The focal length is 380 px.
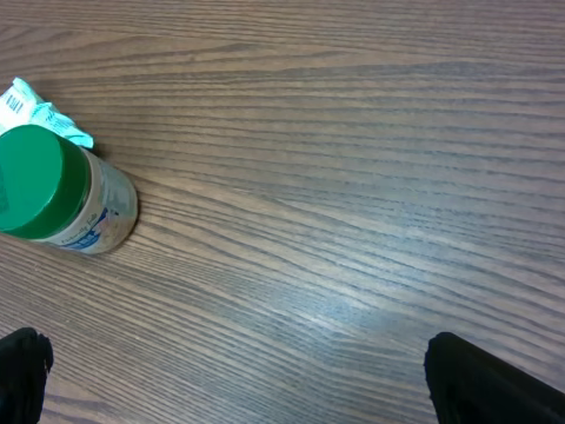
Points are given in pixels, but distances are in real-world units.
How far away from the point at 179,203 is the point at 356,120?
0.453 ft

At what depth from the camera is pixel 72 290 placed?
0.272 metres

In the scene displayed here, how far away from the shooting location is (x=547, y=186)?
0.236m

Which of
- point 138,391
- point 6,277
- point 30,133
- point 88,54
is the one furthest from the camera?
point 88,54

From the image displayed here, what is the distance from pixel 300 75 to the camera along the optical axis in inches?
11.26

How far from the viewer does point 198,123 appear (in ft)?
0.955

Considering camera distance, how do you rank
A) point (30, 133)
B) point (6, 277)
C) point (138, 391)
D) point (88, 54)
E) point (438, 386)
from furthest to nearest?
point (88, 54)
point (6, 277)
point (138, 391)
point (30, 133)
point (438, 386)

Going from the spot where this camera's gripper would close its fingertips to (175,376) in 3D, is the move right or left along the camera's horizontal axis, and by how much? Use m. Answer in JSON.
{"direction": "left", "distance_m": 0.060}

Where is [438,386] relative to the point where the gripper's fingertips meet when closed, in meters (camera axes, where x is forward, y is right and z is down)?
(0.000, 0.047, 0.007)

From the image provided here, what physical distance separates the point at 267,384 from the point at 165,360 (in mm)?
70

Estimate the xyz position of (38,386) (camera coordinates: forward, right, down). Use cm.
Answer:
(8.4, -5.8, 4.1)

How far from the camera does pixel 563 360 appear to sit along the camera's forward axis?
21.2 cm

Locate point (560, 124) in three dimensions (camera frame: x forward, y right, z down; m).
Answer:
(0.244, 0.166, -0.053)

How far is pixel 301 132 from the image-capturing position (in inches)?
10.75

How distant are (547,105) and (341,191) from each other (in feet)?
0.439

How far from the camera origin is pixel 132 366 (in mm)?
249

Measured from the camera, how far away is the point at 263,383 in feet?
0.764

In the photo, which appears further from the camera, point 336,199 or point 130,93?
point 130,93

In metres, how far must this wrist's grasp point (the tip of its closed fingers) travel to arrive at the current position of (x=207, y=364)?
0.165

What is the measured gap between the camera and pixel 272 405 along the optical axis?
0.750 feet

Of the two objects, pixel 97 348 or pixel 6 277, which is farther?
pixel 6 277

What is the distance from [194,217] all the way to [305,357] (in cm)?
12.0

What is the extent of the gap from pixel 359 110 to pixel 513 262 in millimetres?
132

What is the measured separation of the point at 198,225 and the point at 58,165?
0.100 meters

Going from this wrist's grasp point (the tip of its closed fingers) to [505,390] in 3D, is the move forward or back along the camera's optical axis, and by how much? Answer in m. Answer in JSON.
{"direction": "back", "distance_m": 0.022}

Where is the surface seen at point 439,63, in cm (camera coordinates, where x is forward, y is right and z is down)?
(26.9, 10.6, -10.1)

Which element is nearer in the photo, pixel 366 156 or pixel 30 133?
pixel 30 133
